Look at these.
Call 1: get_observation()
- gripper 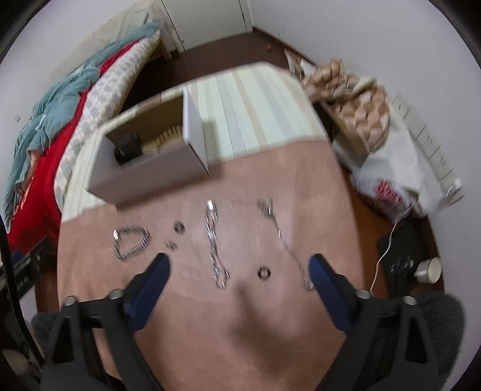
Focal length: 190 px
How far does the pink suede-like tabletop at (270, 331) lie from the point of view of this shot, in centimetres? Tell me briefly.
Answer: It's 16.4cm away.
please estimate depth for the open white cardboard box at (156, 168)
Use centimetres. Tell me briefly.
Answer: I'd estimate 21.4cm.
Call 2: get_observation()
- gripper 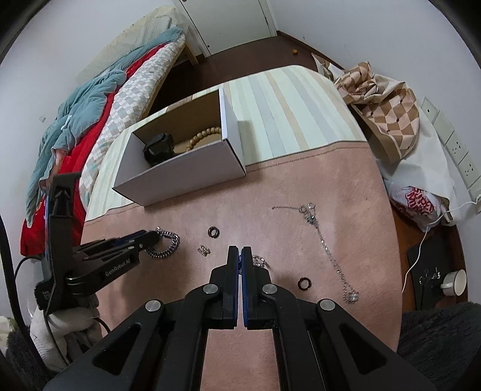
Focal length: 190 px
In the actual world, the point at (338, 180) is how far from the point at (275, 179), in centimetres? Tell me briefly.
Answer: It comes to 7.7cm.
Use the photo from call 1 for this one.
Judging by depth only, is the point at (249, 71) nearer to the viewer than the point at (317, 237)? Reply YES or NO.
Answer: NO.
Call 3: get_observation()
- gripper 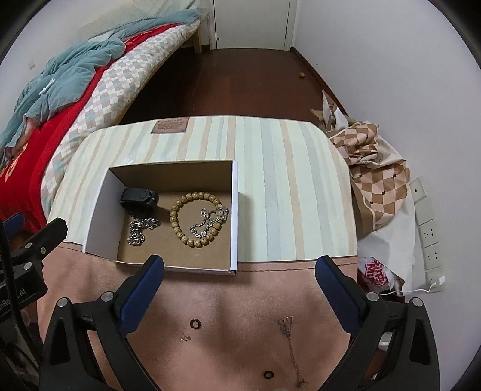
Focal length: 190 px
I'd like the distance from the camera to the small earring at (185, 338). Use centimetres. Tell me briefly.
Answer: Somewhere near 18.0cm.
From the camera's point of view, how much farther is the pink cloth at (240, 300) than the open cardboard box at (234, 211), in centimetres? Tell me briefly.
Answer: The pink cloth at (240, 300) is farther by 2.8cm.
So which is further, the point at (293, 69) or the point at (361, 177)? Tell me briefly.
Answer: The point at (293, 69) lies farther out.
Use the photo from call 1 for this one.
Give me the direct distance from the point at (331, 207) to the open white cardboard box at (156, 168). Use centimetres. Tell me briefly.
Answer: approx 21.9cm
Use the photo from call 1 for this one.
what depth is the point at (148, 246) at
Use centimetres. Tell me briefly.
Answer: Maybe 22.9cm.
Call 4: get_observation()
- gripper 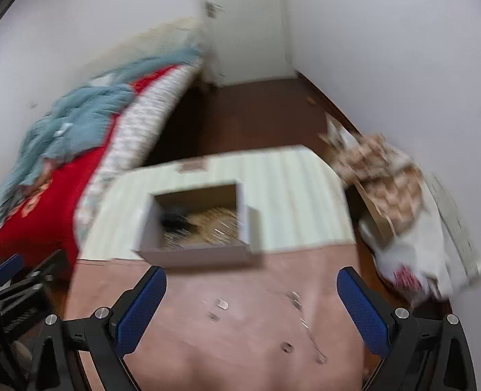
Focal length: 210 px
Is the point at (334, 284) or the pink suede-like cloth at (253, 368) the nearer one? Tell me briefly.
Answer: The pink suede-like cloth at (253, 368) is in front.
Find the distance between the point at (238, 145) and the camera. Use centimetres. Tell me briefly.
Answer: Somewhere near 134.4cm.
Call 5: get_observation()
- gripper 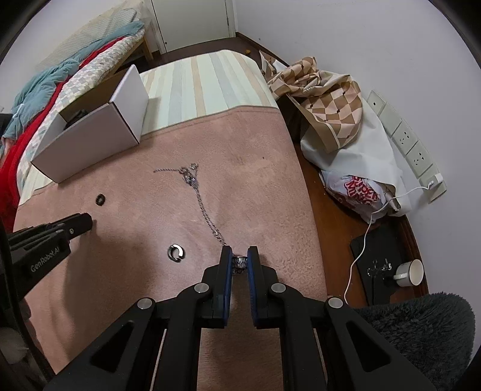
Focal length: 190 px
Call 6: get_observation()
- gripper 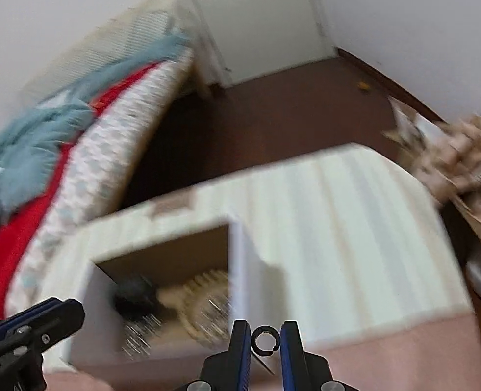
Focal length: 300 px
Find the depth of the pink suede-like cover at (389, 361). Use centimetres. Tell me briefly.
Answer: Roughly 18.6cm.
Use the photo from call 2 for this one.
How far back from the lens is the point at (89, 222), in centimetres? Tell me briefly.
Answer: Roughly 33.2cm.
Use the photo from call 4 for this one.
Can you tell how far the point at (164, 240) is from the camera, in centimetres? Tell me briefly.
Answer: About 38.3cm.
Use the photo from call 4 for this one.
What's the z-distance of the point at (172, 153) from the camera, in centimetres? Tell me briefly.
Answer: The point at (172, 153) sits about 140.5cm away.
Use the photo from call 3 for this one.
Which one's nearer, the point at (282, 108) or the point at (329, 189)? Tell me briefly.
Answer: Closer: the point at (329, 189)
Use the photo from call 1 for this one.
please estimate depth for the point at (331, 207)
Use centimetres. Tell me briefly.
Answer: Roughly 20.1cm from the viewpoint.
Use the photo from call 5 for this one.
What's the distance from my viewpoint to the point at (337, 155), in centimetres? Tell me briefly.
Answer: Somewhere near 53.8cm.
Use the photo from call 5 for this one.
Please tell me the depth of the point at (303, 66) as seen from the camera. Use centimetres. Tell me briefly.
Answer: It's about 50.9cm away.
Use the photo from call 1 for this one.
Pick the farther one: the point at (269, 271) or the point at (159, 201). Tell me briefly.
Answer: The point at (159, 201), I'd say.
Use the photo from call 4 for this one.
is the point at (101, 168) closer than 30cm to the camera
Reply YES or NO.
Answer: NO.
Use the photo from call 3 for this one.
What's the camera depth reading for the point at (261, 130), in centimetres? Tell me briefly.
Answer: It's 32.0cm away.
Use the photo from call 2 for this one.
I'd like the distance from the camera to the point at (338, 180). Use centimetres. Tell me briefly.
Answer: Approximately 19.6cm.
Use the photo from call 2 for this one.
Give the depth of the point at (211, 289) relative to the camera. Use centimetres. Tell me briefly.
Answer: Approximately 7.7cm.
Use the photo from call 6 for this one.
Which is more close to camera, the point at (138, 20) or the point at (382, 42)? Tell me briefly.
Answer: Pretty sure it's the point at (382, 42).
